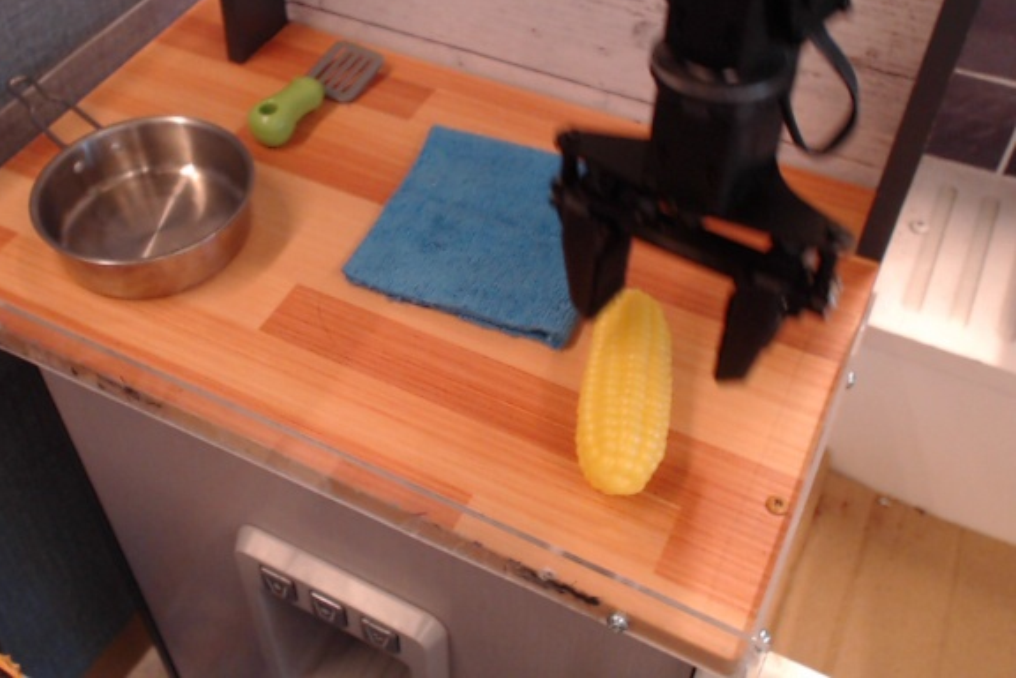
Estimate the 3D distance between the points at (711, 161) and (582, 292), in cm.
8.0
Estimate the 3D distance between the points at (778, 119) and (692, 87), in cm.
5.5
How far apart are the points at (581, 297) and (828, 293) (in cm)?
8.8
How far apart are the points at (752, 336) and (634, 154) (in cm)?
7.1
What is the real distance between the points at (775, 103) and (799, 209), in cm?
3.4
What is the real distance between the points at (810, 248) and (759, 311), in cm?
2.6
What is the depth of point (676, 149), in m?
0.332
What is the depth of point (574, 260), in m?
0.380
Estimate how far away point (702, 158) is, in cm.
32.7
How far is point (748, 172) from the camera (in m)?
0.342
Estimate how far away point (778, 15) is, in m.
0.300
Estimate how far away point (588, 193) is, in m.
0.366
